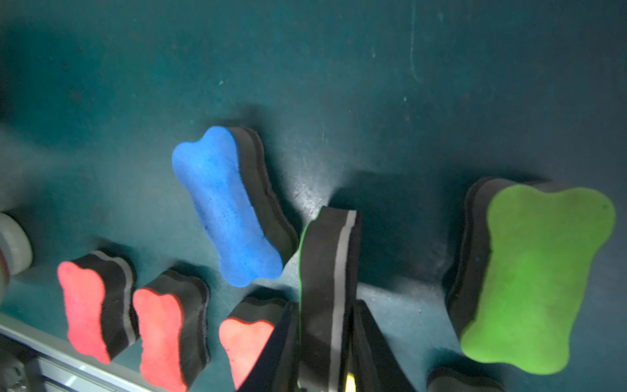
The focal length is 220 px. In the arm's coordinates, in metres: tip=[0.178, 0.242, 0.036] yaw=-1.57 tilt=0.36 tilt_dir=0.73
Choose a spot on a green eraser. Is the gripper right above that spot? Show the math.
Green eraser: pixel (328, 258)
Going straight down, the gripper lands at: (329, 319)
Offset right in the picture ≈ 0.001 m
Offset up in the picture ≈ 0.029 m
Picture right, in the arm's axes = (cos(yaw), sin(yaw)) = (cos(-1.57), sin(-1.57)) = (0.001, -1.000)
Picture up, in the arm's axes = (-sin(yaw), cos(yaw)) = (1.000, 0.001)
Move = offset right × picture right + offset up × picture up = 0.001 × (0.001, -1.000) + 0.029 × (1.000, 0.001) = (0.029, -0.001) m
New position = tip + move = (0.178, 0.242) + (0.029, -0.001) = (0.207, 0.241) m
Distance to move = √(0.029² + (-0.001)²) = 0.029 m
Lined up (within 0.02 m)? 0.029 ≥ 0.02, so no
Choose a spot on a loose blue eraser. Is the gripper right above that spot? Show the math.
Loose blue eraser: pixel (226, 207)
Going straight down, the gripper lands at: (329, 319)
Offset right in the picture ≈ -0.051 m
Offset up in the picture ≈ 0.041 m
Picture right, in the arm's axes = (cos(yaw), sin(yaw)) = (cos(-1.57), sin(-1.57)) = (0.001, -1.000)
Picture up, in the arm's axes = (-sin(yaw), cos(yaw)) = (1.000, 0.001)
Move = offset right × picture right + offset up × picture up = -0.051 × (0.001, -1.000) + 0.041 × (1.000, 0.001) = (0.041, 0.051) m
New position = tip + move = (0.178, 0.242) + (0.041, 0.051) = (0.219, 0.293) m
Distance to move = √(0.041² + 0.051²) = 0.065 m
Lined up (within 0.02 m)? 0.065 ≥ 0.02, so no
